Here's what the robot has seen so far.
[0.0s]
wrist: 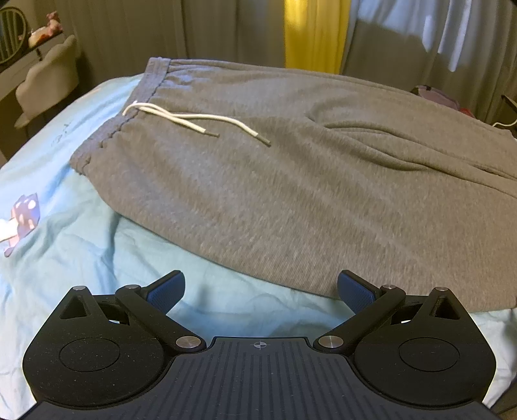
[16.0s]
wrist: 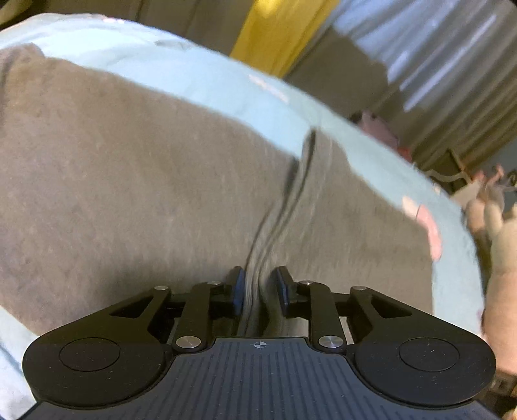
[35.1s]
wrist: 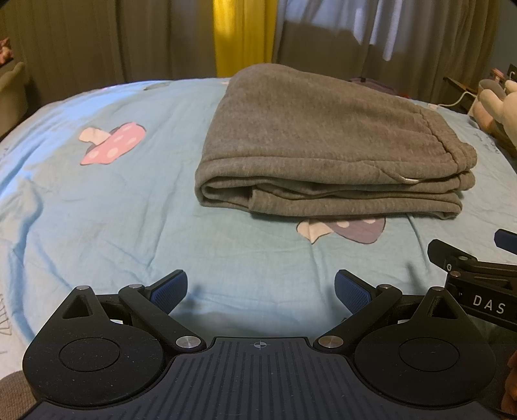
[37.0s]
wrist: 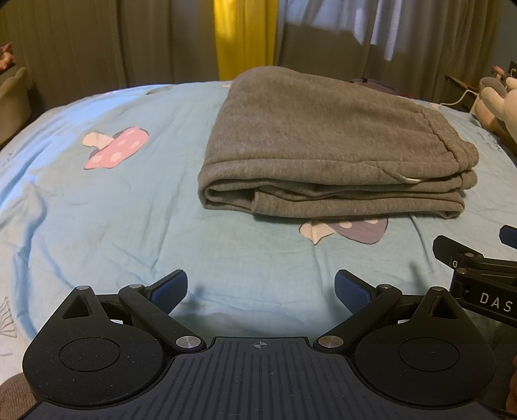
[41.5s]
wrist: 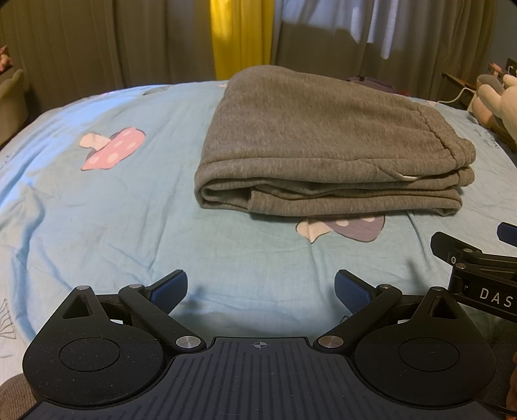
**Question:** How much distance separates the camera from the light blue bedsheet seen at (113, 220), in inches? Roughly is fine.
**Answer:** Judging by eye, the light blue bedsheet seen at (113, 220) is 9 inches from the camera.

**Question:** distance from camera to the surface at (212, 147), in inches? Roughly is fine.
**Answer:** The image puts the surface at (212, 147) at a depth of 10 inches.

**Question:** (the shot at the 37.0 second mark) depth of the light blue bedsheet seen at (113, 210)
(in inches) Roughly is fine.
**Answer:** The light blue bedsheet seen at (113, 210) is at a depth of 9 inches.

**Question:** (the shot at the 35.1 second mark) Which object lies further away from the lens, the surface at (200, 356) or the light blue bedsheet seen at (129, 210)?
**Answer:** Of the surface at (200, 356) and the light blue bedsheet seen at (129, 210), the more distant from the viewpoint is the light blue bedsheet seen at (129, 210).

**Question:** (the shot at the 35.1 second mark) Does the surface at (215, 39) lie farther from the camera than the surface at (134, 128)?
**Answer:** yes

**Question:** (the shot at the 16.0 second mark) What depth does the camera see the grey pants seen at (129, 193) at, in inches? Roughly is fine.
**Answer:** The distance between the lens and the grey pants seen at (129, 193) is 5 inches.

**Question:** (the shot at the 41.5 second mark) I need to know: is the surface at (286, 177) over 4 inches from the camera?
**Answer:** yes

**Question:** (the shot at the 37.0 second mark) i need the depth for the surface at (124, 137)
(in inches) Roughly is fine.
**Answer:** The surface at (124, 137) appears at a camera distance of 13 inches.

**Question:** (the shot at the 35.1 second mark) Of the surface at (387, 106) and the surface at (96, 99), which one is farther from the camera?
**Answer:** Given the surface at (96, 99) and the surface at (387, 106), the farther one from the lens is the surface at (96, 99).

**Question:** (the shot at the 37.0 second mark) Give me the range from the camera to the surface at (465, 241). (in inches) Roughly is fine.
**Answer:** Along the camera's viewing axis, the surface at (465, 241) is 9 inches out.

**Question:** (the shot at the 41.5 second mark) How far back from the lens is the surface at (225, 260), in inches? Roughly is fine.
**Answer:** The surface at (225, 260) sits 8 inches from the camera.

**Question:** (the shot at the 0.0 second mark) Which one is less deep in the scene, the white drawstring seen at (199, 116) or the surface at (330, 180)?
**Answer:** Out of the white drawstring seen at (199, 116) and the surface at (330, 180), closest to the camera is the surface at (330, 180).

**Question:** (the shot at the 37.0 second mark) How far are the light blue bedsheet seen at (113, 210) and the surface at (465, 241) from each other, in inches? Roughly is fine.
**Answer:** The distance separating the light blue bedsheet seen at (113, 210) and the surface at (465, 241) is roughly 17 inches.

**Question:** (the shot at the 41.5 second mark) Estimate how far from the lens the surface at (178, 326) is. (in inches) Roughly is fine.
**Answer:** The surface at (178, 326) has a depth from the camera of 3 inches.

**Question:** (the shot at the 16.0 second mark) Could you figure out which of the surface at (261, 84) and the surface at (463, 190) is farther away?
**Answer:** Comparing how far the surface at (261, 84) and the surface at (463, 190) are from the camera, the farther is the surface at (463, 190).

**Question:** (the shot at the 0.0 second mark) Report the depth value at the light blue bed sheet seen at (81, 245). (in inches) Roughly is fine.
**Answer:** The light blue bed sheet seen at (81, 245) has a depth from the camera of 8 inches.

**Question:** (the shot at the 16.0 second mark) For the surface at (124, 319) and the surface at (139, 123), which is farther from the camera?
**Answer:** Out of the surface at (124, 319) and the surface at (139, 123), the one further from the camera is the surface at (139, 123).

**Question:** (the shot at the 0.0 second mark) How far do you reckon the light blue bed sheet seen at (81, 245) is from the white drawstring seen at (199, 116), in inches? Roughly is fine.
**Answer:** The straight-line distance between the light blue bed sheet seen at (81, 245) and the white drawstring seen at (199, 116) is 9 inches.

